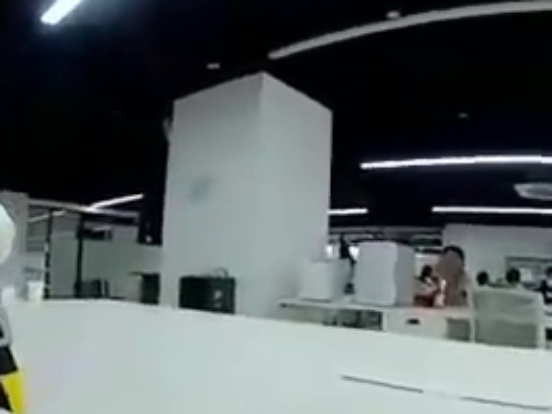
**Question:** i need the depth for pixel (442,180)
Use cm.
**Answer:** 534.2 cm

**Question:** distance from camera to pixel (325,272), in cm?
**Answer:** 311.9 cm

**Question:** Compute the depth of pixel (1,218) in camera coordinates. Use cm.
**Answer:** 27.5 cm

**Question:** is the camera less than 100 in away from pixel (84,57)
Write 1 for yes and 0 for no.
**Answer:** 0

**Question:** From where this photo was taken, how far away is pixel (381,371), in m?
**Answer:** 0.657 m

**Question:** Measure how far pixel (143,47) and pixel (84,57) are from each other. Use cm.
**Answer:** 55.1 cm

